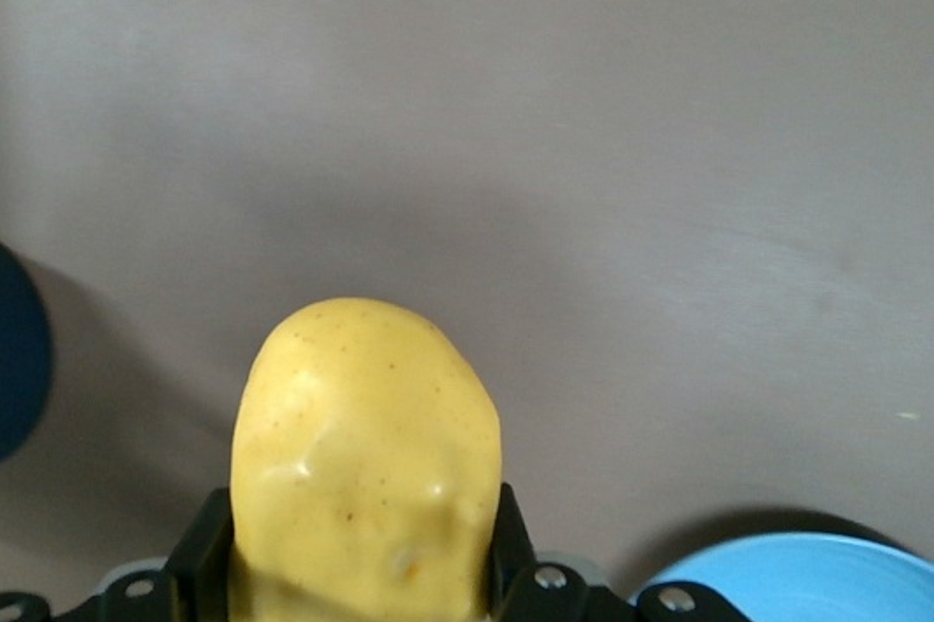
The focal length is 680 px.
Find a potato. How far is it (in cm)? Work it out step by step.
Location: (364, 446)
Endpoints: (231, 491), (497, 495)
Size in pixels = √((497 − 231)² + (495 − 491)²) = 266 px
Physical size ≈ 5.2 cm
Depth = focal length × physical size ÷ size in pixels = 680 × 5.2 ÷ 266 = 13.3 cm
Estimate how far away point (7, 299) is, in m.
0.382
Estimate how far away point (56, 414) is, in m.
0.411
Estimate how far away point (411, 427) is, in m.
0.125
